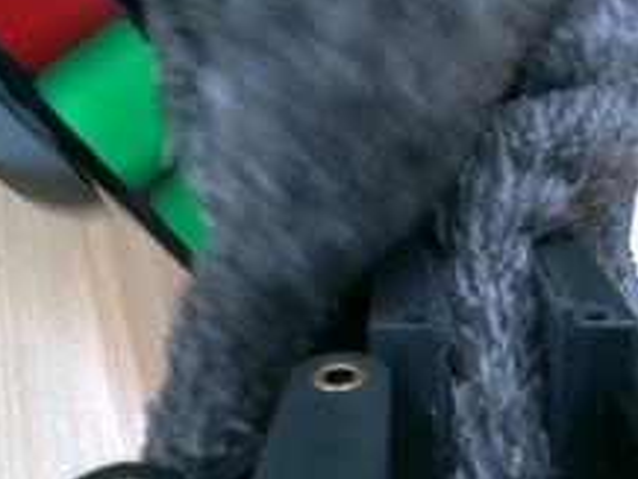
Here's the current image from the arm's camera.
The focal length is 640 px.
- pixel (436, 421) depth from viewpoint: 0.077 metres
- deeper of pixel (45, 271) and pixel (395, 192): Pixel (45, 271)
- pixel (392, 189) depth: 0.080 metres
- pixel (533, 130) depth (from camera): 0.083 metres
